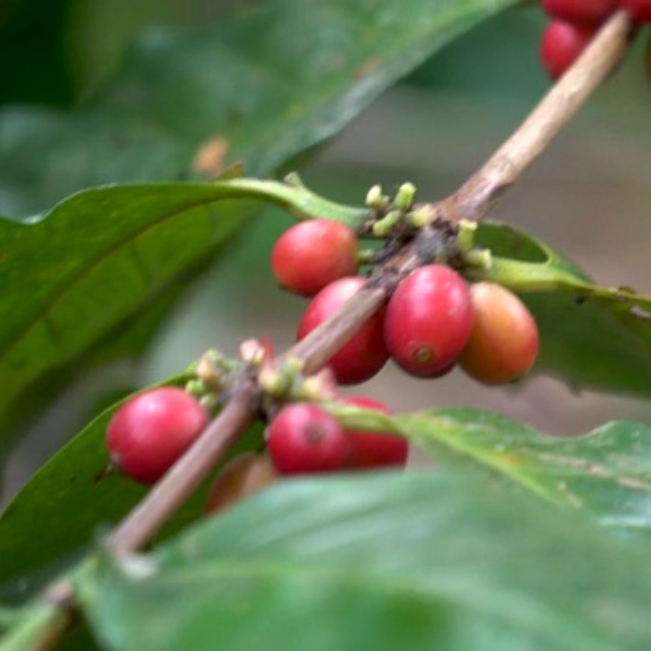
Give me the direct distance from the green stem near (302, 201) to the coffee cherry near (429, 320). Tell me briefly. Roughly 3.8cm in a straight line.
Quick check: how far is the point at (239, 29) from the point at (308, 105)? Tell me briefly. About 3.5cm apart.
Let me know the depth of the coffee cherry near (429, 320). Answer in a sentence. The coffee cherry near (429, 320) sits about 26.8cm away.
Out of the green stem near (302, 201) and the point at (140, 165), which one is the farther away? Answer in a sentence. The point at (140, 165) is farther.
